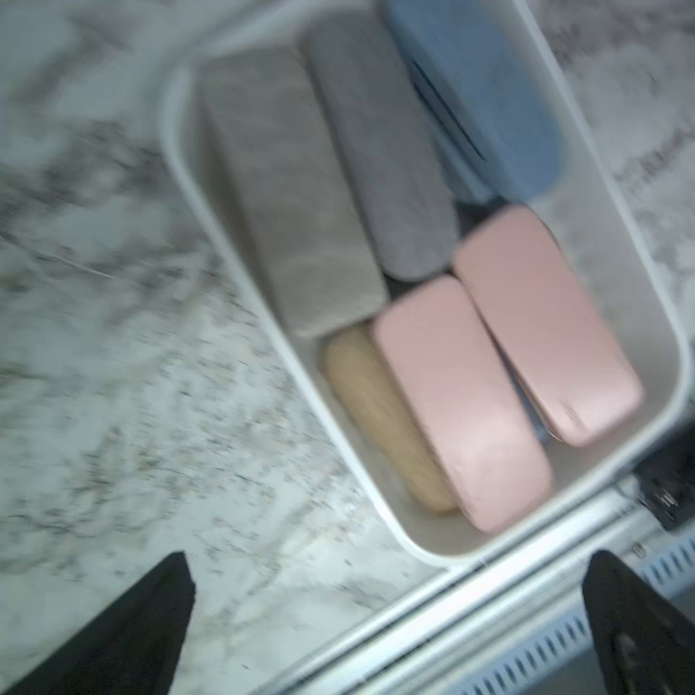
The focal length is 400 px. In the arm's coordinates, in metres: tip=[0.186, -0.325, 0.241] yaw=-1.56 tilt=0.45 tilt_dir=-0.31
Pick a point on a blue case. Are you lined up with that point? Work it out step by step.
Blue case: at (475, 85)
Where the gripper would land: (339, 417)
Offset right in the picture ≈ 0.086 m
Offset up in the picture ≈ 0.199 m
Picture right, in the arm's axes = (cos(yaw), sin(yaw)) = (cos(-1.56), sin(-1.56)) = (0.011, -1.000)
Picture up, in the arm's axes = (-sin(yaw), cos(yaw)) = (1.000, 0.011)
Move = offset right × picture right + offset up × picture up = 0.086 × (0.011, -1.000) + 0.199 × (1.000, 0.011) = (0.200, -0.084) m
New position = tip + move = (0.186, -0.325) + (0.200, -0.084) = (0.386, -0.409) m
Distance to move = √(0.200² + (-0.084)²) = 0.217 m
Lined up (within 0.02 m)? 0.217 ≥ 0.02, so no
